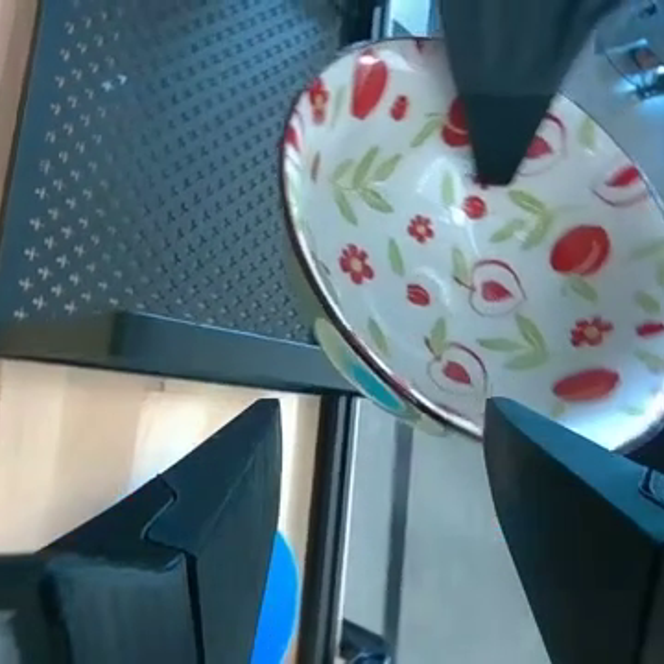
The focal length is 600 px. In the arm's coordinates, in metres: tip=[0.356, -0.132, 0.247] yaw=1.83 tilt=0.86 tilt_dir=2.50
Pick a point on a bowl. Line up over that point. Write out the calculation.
Bowl: pixel (487, 292)
Going straight down, the gripper lands at: (11, 415)
Error right in the picture ~ 0.081 m
Error up in the picture ~ 0.042 m
Picture right, in the arm's axes = (cos(yaw), sin(yaw)) = (cos(1.83), sin(1.83)) = (-0.256, 0.967)
Picture up, in the arm's axes = (-sin(yaw), cos(yaw)) = (-0.967, -0.256)
Move = error right * picture right + error up * picture up = 0.081 * (-0.256, 0.967) + 0.042 * (-0.967, -0.256) = (-0.061, 0.068) m
Goal = tip + move = (0.356, -0.132) + (-0.061, 0.068) = (0.295, -0.064) m
Distance to move = sqrt((-0.061)**2 + 0.068**2) = 0.091 m
Lined up before the move (within 0.02 m)? 0.091 >= 0.02, so no
